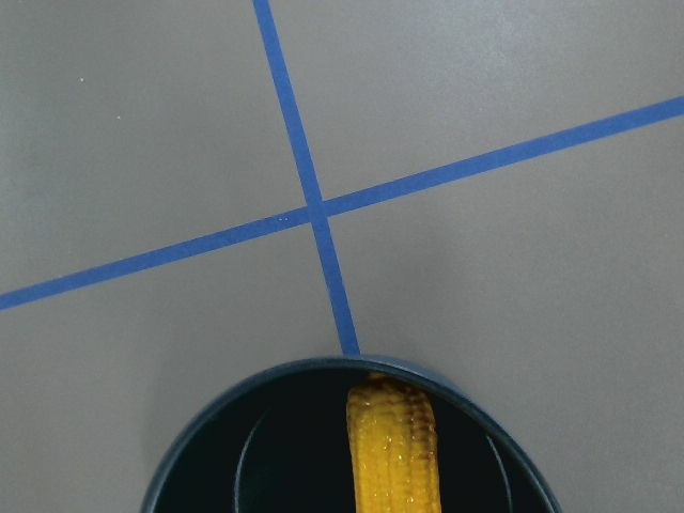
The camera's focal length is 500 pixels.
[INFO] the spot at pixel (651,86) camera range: 26.9 centimetres.
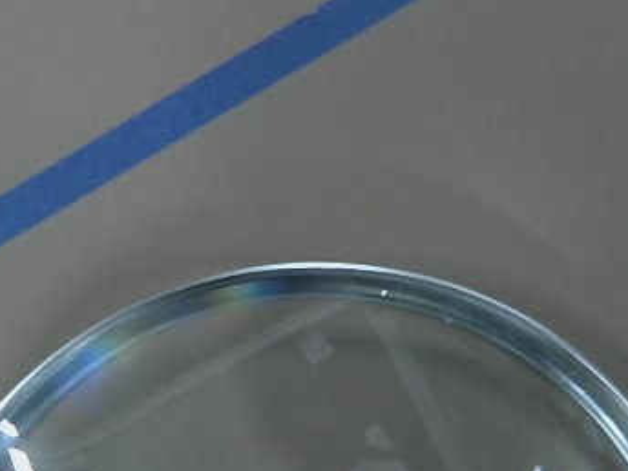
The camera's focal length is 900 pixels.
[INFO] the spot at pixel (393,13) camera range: 20.6 centimetres.
